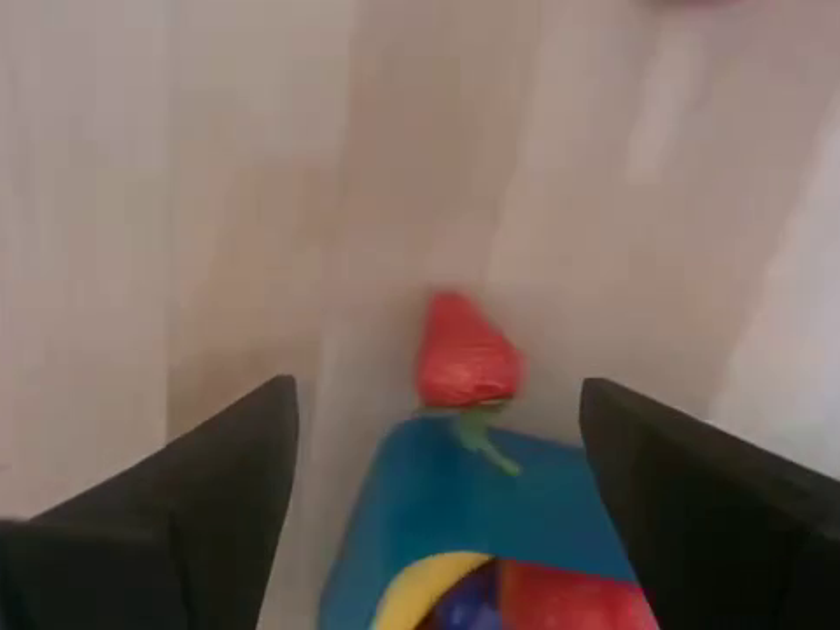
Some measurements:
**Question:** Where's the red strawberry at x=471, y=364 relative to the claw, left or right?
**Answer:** Right

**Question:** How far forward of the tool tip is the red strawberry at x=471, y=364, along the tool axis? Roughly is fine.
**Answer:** 5 centimetres

